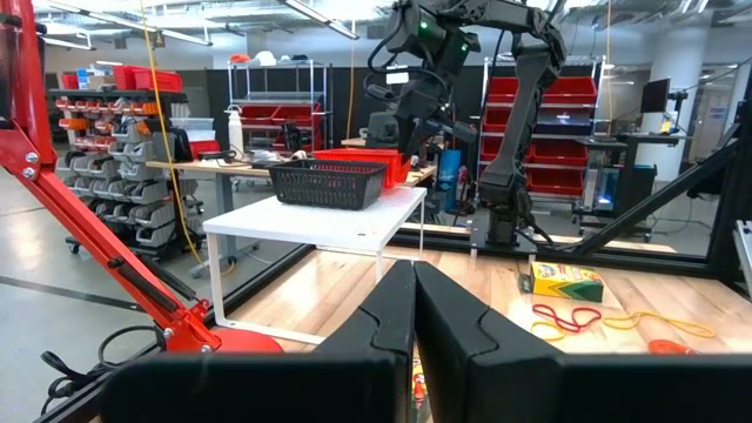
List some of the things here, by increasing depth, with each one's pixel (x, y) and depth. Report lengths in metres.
- small white table: [368, 230], 0.427 m
- yellow rope: [692, 328], 0.493 m
- black plastic basket: [354, 186], 0.502 m
- red storage bin: [123, 75], 2.494 m
- red storage bin: [167, 81], 2.512 m
- red storage bin: [207, 146], 2.549 m
- white bottle: [235, 132], 2.633 m
- red storage bin: [69, 81], 2.766 m
- black computer monitor: [655, 96], 3.348 m
- red storage bin: [550, 152], 3.744 m
- red storage bin: [546, 181], 3.794 m
- red storage bin: [301, 115], 4.485 m
- red storage bin: [260, 115], 4.552 m

